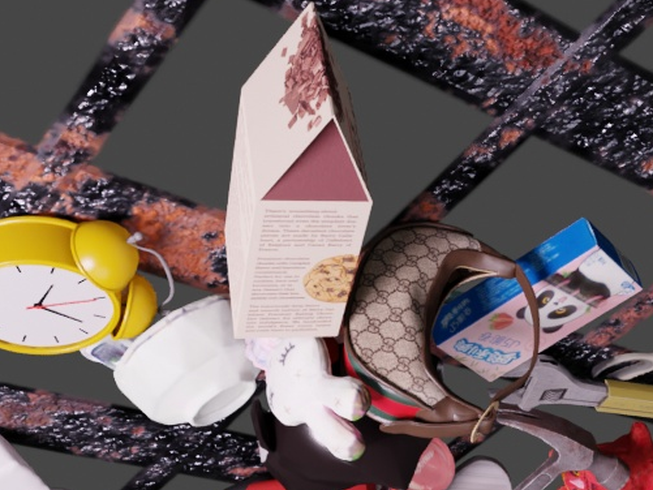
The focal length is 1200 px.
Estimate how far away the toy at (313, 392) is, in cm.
83.0
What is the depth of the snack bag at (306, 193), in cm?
75.2
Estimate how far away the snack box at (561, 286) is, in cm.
95.3
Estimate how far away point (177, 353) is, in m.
0.861
